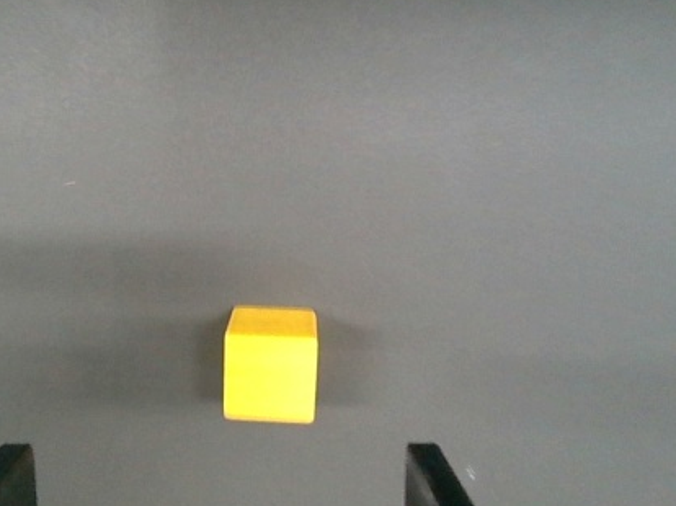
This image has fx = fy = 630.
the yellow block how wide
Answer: 1.9 in
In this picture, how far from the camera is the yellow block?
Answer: 13.2 in
